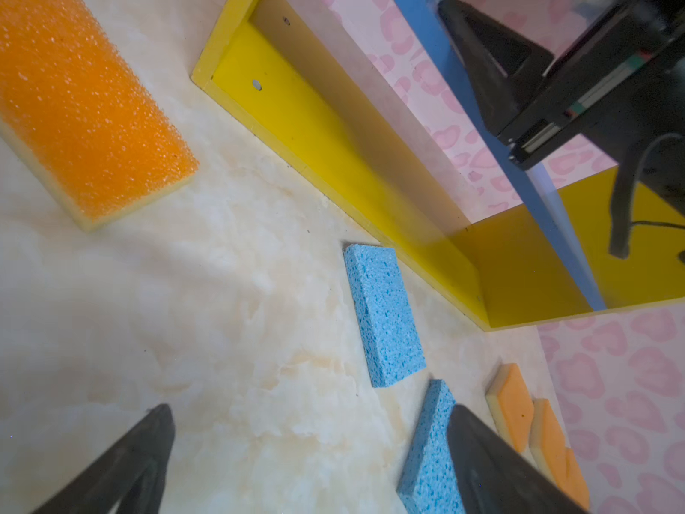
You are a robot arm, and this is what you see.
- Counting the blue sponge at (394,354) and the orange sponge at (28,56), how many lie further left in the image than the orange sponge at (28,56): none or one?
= none
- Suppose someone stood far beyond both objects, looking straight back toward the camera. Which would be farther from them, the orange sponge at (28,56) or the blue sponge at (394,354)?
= the orange sponge
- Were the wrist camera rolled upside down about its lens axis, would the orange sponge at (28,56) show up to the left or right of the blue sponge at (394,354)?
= right
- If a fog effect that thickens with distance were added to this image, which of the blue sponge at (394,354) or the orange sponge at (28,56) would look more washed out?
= the blue sponge
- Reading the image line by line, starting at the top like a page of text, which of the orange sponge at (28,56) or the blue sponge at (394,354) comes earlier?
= the orange sponge
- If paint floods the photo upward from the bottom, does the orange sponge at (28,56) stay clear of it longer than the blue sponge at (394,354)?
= yes
